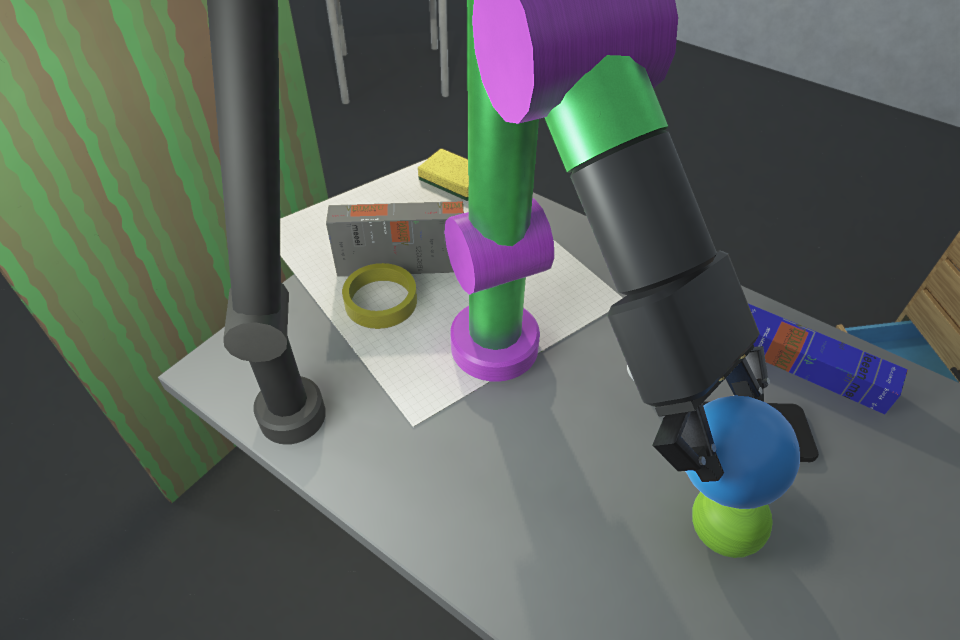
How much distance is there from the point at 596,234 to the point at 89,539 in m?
1.44

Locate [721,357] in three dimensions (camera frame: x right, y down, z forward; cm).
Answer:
(13.4, 2.1, 37.4)

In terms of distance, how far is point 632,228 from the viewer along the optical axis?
0.37 meters

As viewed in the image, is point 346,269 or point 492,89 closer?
point 492,89

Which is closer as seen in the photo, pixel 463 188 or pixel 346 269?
pixel 346 269

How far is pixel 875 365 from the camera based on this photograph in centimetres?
75.9

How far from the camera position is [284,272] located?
1415mm

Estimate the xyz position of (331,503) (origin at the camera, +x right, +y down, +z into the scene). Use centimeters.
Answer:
(-15.1, 18.7, 68.4)

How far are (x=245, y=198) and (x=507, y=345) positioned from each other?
359mm

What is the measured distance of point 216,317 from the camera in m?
1.31

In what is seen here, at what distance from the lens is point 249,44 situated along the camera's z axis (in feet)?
1.37

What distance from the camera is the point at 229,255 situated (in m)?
0.56

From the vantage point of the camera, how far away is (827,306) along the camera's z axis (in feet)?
6.11

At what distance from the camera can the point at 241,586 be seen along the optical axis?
1.34 metres

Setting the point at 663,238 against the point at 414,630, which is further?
the point at 414,630

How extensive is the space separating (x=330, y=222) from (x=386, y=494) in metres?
0.34

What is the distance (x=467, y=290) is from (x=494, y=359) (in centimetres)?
10.8
